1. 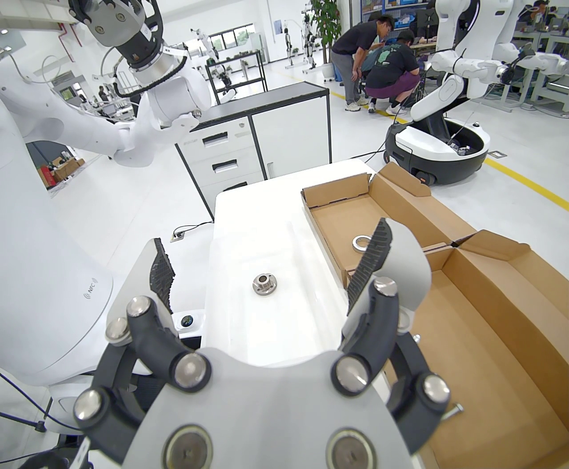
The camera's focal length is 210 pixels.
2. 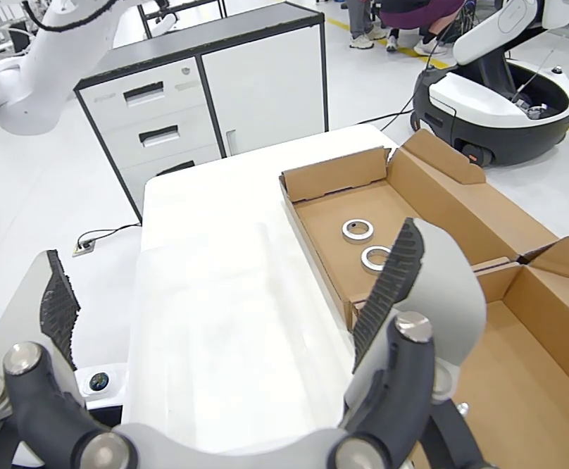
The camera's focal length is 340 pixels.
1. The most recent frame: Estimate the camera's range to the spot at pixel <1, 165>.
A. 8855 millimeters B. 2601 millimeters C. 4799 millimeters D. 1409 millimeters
B. 2601 millimeters
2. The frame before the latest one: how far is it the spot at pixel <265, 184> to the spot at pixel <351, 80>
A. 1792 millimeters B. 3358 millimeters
B. 3358 millimeters
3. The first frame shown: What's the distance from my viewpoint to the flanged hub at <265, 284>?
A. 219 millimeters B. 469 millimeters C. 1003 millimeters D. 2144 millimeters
B. 469 millimeters
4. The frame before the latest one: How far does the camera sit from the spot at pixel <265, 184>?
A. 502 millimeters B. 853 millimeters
B. 853 millimeters
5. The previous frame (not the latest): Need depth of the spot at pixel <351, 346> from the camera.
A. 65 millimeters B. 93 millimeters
A. 65 millimeters
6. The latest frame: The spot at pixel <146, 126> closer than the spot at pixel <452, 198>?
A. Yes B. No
B. No
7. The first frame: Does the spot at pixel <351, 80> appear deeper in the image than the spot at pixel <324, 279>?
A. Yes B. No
A. Yes
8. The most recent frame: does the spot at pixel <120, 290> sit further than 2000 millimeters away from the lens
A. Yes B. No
B. No
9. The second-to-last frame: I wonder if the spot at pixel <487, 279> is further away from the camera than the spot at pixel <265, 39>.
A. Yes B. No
B. No
